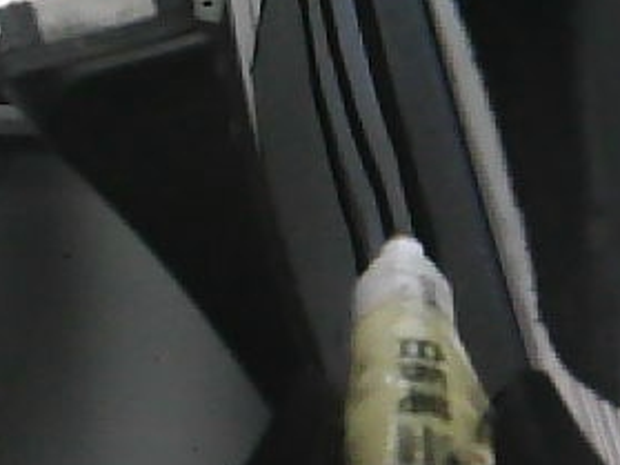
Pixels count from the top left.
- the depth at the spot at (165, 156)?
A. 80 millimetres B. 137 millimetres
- B
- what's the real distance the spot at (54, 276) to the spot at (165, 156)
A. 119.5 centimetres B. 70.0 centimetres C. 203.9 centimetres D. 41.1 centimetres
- A
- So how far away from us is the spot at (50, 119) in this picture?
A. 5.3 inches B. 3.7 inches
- A
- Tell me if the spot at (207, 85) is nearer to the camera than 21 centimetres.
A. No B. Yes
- B
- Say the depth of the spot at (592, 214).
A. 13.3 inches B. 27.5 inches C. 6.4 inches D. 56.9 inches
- C
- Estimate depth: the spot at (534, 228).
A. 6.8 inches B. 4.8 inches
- A
